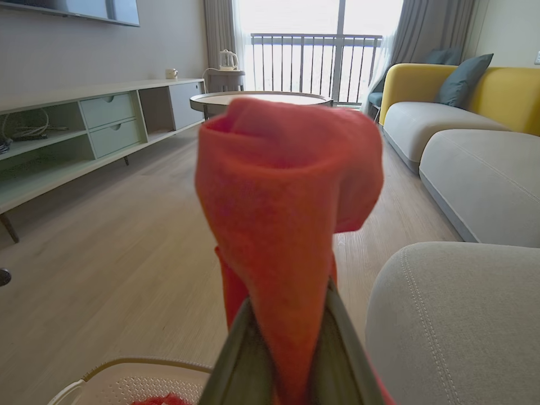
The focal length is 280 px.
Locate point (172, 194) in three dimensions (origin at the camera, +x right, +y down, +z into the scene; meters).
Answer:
(-0.528, -0.044, 1.566)

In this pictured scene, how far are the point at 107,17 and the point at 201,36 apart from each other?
1.57 metres

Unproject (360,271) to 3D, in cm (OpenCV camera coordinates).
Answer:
(30.7, 23.7, 93.5)

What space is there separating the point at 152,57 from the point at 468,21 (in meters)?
3.29

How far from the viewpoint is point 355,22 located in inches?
132.42

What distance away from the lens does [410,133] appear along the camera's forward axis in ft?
5.64

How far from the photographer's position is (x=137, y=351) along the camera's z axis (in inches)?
27.89

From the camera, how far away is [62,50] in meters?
1.62

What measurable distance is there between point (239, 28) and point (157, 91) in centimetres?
191.6

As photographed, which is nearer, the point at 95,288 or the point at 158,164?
the point at 95,288

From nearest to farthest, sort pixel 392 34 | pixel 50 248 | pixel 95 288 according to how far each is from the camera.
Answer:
pixel 95 288 < pixel 50 248 < pixel 392 34

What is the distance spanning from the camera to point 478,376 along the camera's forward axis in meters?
0.26

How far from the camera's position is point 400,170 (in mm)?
1796

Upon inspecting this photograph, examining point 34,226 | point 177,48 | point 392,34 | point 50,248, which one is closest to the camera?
point 50,248

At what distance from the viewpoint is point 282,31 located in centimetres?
356.4

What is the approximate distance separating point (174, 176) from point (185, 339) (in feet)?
4.05

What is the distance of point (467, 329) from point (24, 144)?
161.7 centimetres

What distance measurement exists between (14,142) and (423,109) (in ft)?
7.64

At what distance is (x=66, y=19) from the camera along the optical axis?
1625mm

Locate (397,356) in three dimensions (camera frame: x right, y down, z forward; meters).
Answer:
(0.173, 0.210, 0.366)

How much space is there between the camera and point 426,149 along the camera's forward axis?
1451 mm

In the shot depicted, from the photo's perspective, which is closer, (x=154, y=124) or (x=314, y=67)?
(x=154, y=124)
